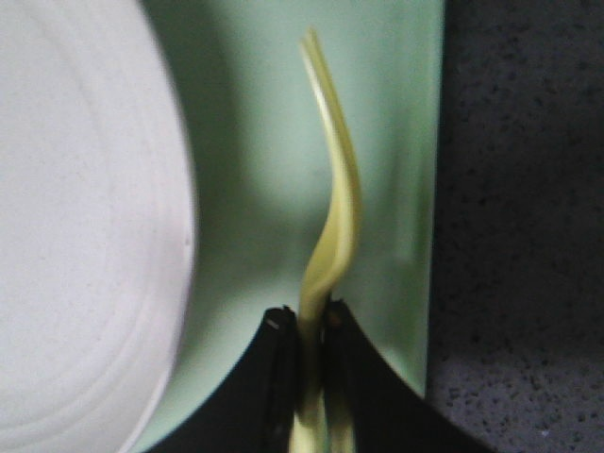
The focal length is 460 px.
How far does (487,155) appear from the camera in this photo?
5.08 inches

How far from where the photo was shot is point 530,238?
131 mm

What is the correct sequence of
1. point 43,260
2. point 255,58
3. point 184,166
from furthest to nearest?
1. point 43,260
2. point 255,58
3. point 184,166

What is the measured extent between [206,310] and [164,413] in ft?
0.139

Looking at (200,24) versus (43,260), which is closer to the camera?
(200,24)

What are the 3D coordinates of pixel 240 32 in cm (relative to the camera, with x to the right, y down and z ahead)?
(-1.7, -5.2, 13.2)

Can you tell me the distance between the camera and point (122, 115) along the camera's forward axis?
138 mm

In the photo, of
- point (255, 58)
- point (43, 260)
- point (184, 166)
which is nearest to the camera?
point (184, 166)

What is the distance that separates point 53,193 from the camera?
0.152 metres

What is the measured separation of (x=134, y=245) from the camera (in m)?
0.150

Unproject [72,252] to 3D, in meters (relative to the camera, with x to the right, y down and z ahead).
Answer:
(-0.075, 0.012, 0.155)

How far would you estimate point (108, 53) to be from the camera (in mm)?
131

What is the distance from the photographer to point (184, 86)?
0.451 ft

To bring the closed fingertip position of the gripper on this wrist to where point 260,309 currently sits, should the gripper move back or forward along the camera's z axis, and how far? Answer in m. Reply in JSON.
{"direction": "forward", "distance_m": 0.032}

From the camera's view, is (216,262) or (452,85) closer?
(452,85)

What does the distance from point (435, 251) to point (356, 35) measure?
0.213 ft

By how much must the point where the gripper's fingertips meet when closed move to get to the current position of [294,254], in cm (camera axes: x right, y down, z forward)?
(-0.4, -2.0, 2.6)

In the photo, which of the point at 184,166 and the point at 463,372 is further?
the point at 463,372

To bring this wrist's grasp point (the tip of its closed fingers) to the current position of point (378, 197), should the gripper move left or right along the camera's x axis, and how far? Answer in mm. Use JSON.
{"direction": "right", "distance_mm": 20}

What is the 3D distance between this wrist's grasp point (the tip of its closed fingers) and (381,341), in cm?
3.5

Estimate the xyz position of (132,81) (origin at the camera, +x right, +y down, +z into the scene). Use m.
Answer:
(-0.045, -0.036, 0.127)

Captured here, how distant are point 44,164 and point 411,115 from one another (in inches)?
4.51

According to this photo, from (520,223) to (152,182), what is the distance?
10.7 centimetres

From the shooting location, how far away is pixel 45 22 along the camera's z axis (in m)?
0.140

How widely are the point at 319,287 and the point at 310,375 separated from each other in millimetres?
21

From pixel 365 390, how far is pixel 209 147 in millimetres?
89

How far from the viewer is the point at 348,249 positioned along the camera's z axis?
4.78 inches
